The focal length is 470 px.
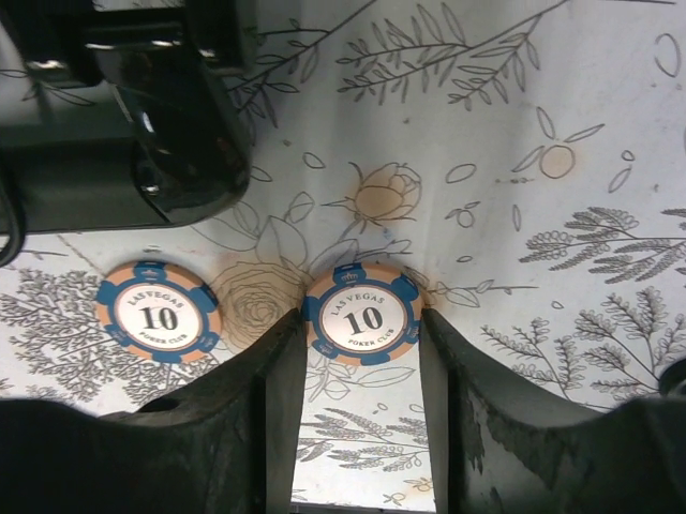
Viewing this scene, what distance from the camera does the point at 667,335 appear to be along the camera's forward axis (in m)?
0.15

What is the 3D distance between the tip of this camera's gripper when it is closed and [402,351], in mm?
18

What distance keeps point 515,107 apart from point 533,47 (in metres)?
0.01

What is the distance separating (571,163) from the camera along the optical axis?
121mm

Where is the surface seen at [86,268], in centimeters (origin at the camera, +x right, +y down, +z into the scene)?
(-7.9, 0.3, 14.6)

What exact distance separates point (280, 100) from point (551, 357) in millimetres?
121

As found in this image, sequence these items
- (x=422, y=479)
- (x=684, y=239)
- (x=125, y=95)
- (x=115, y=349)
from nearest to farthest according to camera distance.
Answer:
(x=125, y=95) < (x=684, y=239) < (x=115, y=349) < (x=422, y=479)

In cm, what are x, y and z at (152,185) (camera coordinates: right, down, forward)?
(-4.2, -1.6, 10.6)

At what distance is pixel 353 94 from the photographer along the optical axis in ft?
0.38

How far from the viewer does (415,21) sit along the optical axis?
0.11m

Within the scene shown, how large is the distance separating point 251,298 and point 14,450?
0.12m

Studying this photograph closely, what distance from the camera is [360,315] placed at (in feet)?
0.48

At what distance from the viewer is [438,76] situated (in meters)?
0.11

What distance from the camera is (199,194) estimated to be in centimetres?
10.8

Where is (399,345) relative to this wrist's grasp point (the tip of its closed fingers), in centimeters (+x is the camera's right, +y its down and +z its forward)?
(1.2, 0.9, 0.4)

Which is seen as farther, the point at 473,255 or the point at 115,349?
the point at 115,349

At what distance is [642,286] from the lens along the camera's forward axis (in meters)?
0.14

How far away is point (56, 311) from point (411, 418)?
129 mm

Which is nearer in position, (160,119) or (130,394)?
(160,119)

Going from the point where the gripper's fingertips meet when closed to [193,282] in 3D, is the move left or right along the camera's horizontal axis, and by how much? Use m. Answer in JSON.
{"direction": "left", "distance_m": 0.052}

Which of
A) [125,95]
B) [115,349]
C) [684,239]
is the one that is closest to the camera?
[125,95]

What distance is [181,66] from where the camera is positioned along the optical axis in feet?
0.26

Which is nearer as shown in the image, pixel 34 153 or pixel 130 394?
pixel 34 153

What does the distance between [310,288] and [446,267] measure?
0.04 m

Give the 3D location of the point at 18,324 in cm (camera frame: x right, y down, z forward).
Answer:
(-10.9, 2.3, 16.0)

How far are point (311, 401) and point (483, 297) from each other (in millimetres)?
75

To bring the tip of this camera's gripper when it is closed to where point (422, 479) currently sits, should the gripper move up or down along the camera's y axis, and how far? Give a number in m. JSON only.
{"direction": "down", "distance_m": 0.075}
